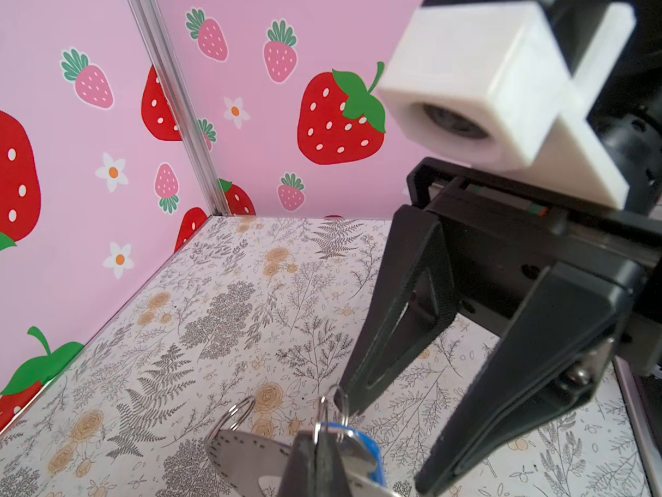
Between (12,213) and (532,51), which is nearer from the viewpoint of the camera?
(532,51)

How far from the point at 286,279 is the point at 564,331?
1.734 feet

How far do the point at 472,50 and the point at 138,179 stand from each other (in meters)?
0.74

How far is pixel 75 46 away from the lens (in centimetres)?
56.9

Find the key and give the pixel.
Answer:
[365, 451]

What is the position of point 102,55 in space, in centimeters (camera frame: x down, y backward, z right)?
(-31.2, -61.3, -39.7)

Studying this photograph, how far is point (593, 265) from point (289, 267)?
0.55 m

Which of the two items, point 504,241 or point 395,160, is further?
point 395,160

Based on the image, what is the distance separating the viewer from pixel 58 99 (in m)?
0.55

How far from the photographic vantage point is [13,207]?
0.50m

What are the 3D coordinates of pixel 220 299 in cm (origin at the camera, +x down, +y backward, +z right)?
(8.0, -60.6, -18.6)

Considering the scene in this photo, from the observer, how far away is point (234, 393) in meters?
0.46

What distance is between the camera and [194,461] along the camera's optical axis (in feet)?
1.31

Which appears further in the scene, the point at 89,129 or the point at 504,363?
the point at 89,129

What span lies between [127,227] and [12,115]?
23.6 cm

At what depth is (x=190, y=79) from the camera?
73.7cm

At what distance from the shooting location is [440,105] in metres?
0.08

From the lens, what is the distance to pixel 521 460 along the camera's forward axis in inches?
13.86
